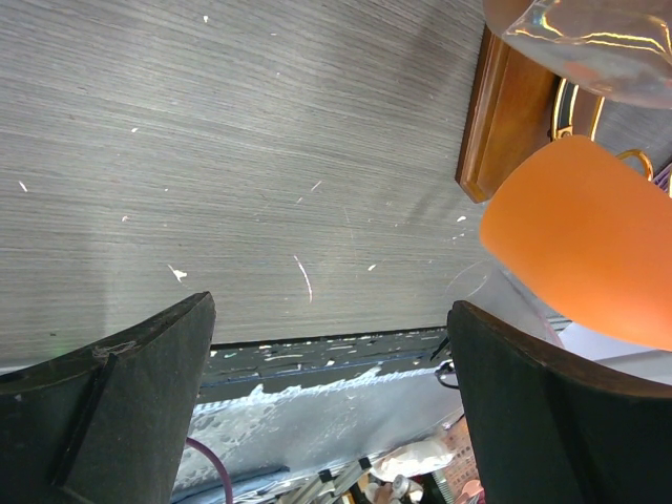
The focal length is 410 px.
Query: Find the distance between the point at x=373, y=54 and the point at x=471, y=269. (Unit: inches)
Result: ~13.1 inches
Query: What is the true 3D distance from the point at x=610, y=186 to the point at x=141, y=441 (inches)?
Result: ~8.3 inches
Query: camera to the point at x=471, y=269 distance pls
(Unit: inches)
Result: ~20.4 inches
